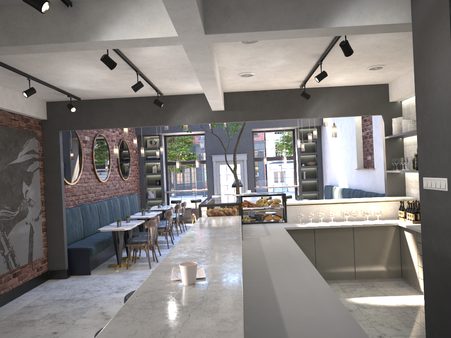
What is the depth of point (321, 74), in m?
4.708
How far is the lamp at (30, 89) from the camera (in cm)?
488.1
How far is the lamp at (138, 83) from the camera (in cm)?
483.5
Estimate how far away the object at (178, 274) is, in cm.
200.0
